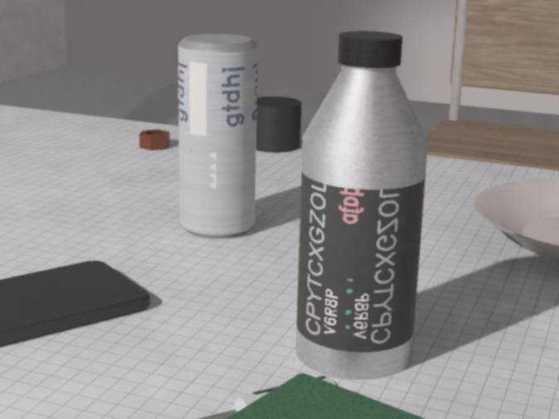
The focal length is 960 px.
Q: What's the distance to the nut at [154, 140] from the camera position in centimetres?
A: 88.1 centimeters
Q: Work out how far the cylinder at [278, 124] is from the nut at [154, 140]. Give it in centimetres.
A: 11.4 centimeters
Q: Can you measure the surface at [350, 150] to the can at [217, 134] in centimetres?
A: 21.0 centimeters
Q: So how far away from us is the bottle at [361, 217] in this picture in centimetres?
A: 44.9 centimeters
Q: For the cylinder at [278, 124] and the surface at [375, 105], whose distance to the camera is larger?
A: the cylinder at [278, 124]
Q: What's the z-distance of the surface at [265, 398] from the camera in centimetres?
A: 40.0 centimeters
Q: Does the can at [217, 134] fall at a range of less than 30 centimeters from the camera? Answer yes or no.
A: no
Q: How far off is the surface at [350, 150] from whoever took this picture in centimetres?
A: 44.1 centimeters
